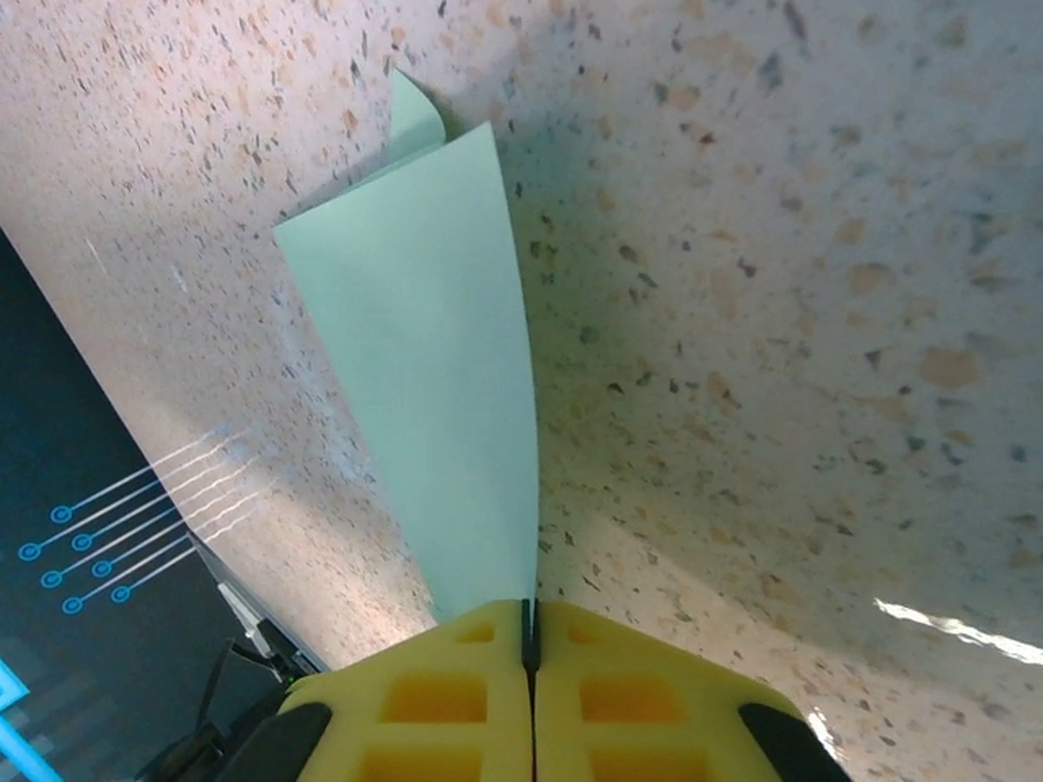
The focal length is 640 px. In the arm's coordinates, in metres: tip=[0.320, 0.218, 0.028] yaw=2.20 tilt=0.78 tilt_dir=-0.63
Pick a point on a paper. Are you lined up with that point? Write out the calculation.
Paper: pixel (403, 264)
Spot straight below the gripper: (624, 545)
Error right in the picture ~ -0.047 m
Error up in the picture ~ 0.037 m
Picture right, in the arm's axes = (cos(yaw), sin(yaw)) = (cos(2.20), sin(2.20)) = (-0.589, 0.808)
Picture up, in the arm's axes = (-sin(yaw), cos(yaw)) = (-0.808, -0.589)
Move = error right * picture right + error up * picture up = -0.047 * (-0.589, 0.808) + 0.037 * (-0.808, -0.589) = (-0.002, -0.060) m
New position = tip + move = (0.320, 0.218) + (-0.002, -0.060) = (0.318, 0.158) m
Length of the move = sqrt((-0.002)**2 + (-0.060)**2) = 0.060 m
Lined up (within 0.02 m)? 0.060 >= 0.02, so no
